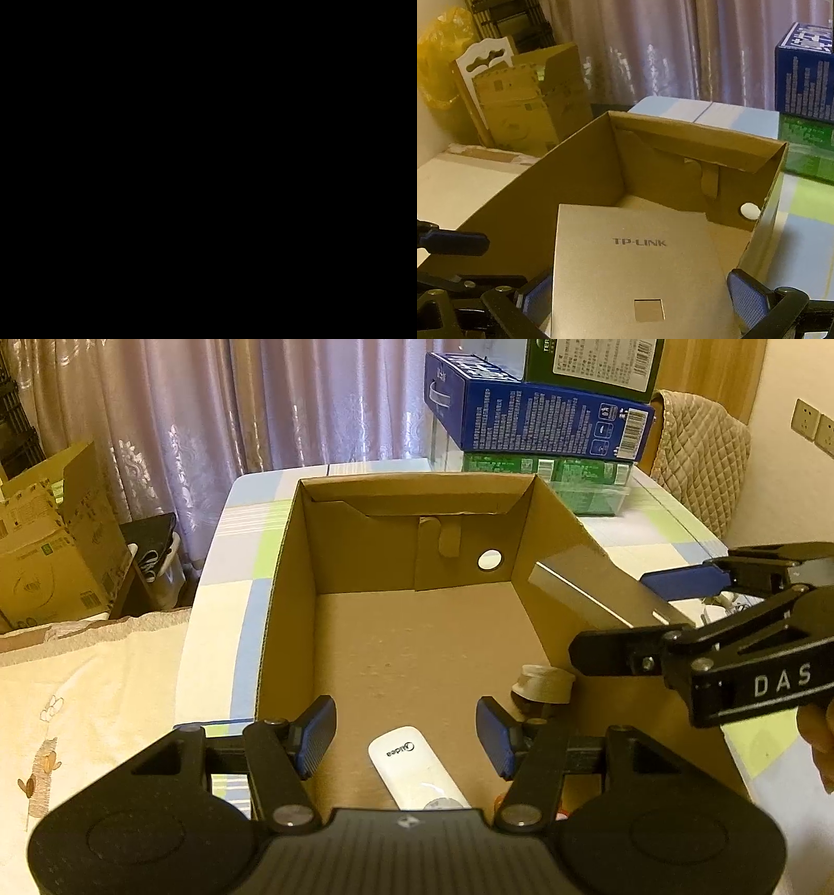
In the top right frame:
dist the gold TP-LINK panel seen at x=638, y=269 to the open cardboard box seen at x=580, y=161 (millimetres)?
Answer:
approximately 238 millimetres
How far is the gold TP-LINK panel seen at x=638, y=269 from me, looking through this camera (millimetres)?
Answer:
approximately 125 millimetres
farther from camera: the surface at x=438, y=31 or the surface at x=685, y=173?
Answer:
the surface at x=438, y=31
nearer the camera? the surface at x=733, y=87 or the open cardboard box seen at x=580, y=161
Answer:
the open cardboard box seen at x=580, y=161
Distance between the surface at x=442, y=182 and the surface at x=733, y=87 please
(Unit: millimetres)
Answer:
approximately 1400 millimetres
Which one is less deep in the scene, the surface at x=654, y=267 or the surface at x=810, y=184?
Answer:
the surface at x=654, y=267
